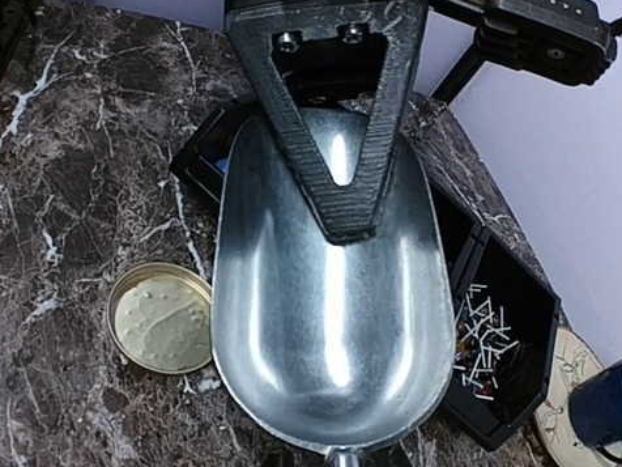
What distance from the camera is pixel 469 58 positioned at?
2.570 ft

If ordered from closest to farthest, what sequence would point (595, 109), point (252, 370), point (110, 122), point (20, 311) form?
point (252, 370)
point (20, 311)
point (110, 122)
point (595, 109)

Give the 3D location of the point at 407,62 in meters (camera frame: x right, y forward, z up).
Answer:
(0.030, 0.130, 0.053)

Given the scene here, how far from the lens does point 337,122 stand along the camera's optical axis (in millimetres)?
146

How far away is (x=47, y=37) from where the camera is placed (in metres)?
0.417

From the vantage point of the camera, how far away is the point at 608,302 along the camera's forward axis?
0.530m

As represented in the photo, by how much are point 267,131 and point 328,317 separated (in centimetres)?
6.2

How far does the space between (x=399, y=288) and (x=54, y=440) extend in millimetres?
229

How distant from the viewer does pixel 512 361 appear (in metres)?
0.402

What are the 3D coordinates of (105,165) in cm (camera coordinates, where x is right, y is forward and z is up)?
(-17.8, 35.7, 5.9)

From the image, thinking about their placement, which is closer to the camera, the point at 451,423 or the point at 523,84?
the point at 451,423

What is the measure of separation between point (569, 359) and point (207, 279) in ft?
1.452

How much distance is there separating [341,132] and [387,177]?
2.3 centimetres

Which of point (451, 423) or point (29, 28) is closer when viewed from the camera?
point (451, 423)

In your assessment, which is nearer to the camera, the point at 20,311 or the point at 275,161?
the point at 275,161

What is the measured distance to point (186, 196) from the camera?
380 mm

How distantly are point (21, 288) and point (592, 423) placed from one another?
21.43 inches

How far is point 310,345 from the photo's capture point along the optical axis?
10.9 centimetres

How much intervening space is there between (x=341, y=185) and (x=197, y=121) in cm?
35.3

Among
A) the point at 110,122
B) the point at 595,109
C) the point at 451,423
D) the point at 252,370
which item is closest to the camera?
the point at 252,370

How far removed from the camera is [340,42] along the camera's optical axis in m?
0.133

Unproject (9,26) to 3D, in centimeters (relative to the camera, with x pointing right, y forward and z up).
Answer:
(-33.9, 38.7, 22.9)

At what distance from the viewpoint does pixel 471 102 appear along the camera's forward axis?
797 millimetres
